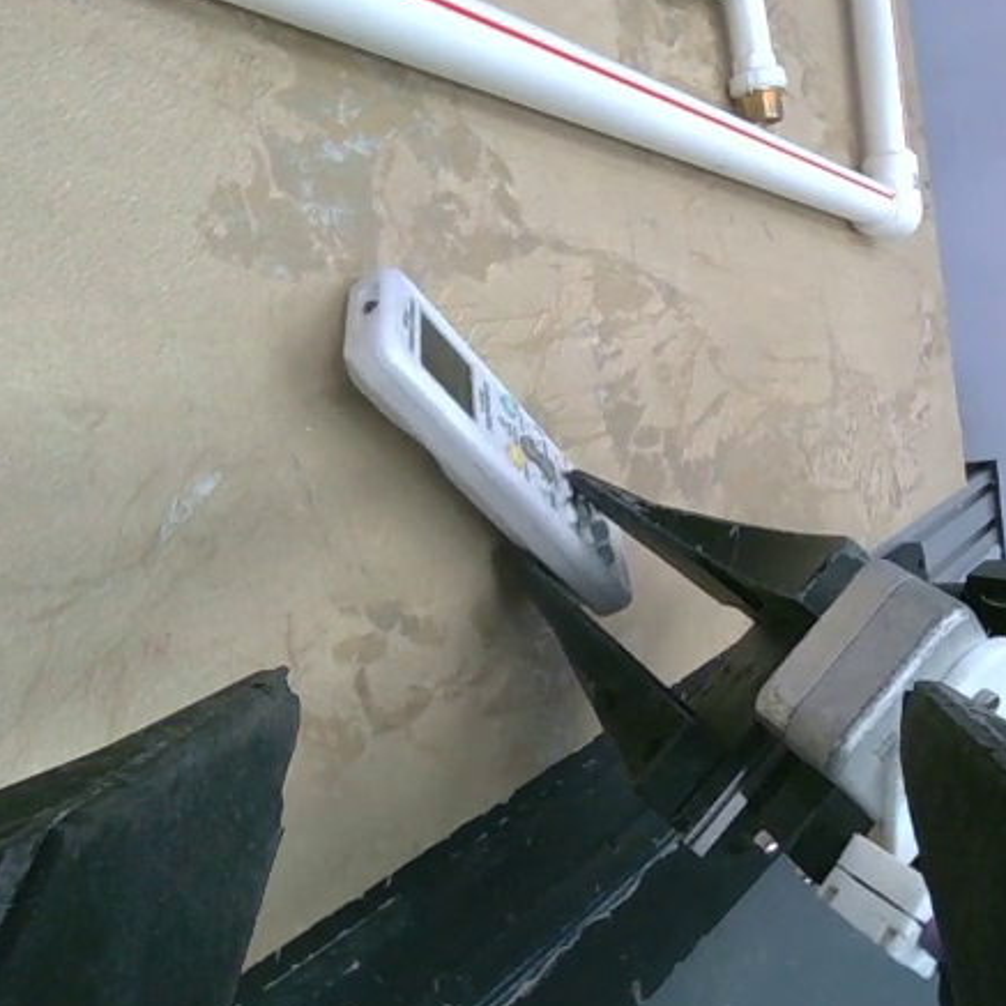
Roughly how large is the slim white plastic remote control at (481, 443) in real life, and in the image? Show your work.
Actual span ≈ 13.0 cm
Edges: (351, 296), (624, 604)
Span in pixels = √((624 - 351)² + (604 - 296)²) = 412 px
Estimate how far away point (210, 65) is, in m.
0.253
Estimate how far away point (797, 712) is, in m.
0.187
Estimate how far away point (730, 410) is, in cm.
46.5
